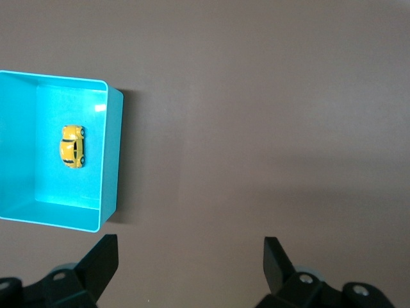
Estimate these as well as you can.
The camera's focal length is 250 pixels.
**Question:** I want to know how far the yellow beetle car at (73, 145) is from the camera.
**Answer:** ~57.9 cm

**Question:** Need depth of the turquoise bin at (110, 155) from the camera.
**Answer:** ~54.4 cm

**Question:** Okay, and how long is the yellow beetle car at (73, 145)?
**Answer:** ~10.1 cm

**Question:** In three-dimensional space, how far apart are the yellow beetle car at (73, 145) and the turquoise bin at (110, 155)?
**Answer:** ~11.0 cm

